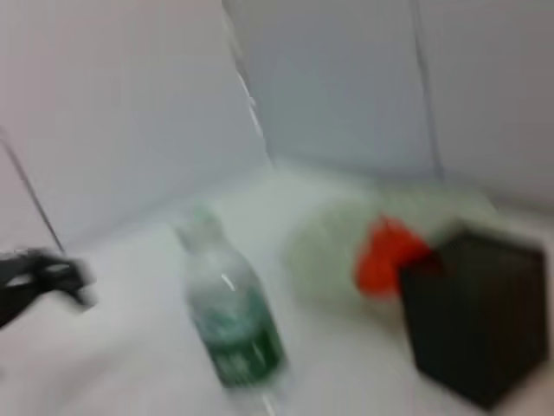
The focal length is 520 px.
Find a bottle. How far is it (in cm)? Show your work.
Location: (229, 312)
Opposite edges: (190, 312), (259, 283)
Apparent size = sqrt((259 - 190)^2 + (312 - 283)^2) = 75 px
Actual size: about 5.8 cm
Depth = focal length * actual size / apparent size = 520 * 5.8 / 75 = 40.2 cm
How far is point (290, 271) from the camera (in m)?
0.54
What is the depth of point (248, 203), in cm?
89.9
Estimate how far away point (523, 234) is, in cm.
57.8
